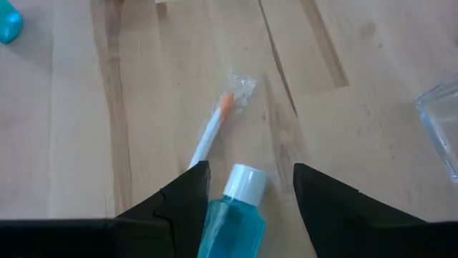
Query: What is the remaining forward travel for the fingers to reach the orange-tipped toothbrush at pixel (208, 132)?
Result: 0.047 m
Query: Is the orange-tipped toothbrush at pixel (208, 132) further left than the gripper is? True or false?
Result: true
